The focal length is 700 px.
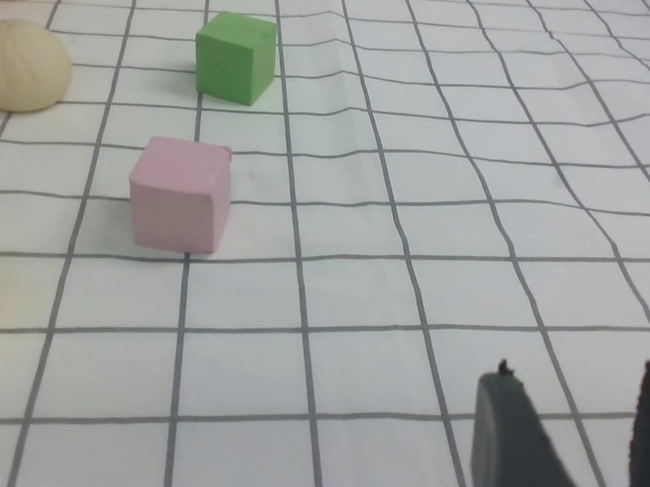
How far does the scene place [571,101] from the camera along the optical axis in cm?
41.1

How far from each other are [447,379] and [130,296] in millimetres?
128

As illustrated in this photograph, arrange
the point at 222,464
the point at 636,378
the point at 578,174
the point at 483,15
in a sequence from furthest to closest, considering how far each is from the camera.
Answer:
the point at 483,15
the point at 578,174
the point at 636,378
the point at 222,464

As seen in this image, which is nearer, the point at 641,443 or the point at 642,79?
the point at 641,443

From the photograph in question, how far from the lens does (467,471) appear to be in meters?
0.23

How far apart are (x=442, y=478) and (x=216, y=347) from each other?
0.09 meters

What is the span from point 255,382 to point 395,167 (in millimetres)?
146

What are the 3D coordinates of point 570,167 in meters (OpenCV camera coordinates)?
(0.124, -0.038, 0.363)

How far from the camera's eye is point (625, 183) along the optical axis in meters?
0.36

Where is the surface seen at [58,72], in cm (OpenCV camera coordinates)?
(-13.7, -8.8, 36.1)

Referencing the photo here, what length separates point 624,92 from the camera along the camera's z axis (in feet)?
1.38

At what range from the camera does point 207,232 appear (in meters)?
0.29

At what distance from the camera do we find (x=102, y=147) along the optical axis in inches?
13.80

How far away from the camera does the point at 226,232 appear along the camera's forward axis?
1.024 ft

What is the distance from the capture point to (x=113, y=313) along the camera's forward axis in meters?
0.27

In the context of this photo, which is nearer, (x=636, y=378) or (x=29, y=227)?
(x=636, y=378)

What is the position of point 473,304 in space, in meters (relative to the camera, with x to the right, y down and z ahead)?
(0.061, 0.025, 0.290)

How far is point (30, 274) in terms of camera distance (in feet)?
0.93

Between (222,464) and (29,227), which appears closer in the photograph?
(222,464)

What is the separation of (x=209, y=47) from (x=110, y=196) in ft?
0.34

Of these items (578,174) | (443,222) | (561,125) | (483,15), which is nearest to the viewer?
(443,222)

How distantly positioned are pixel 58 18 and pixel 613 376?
38.0 cm

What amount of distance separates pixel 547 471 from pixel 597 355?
0.20m
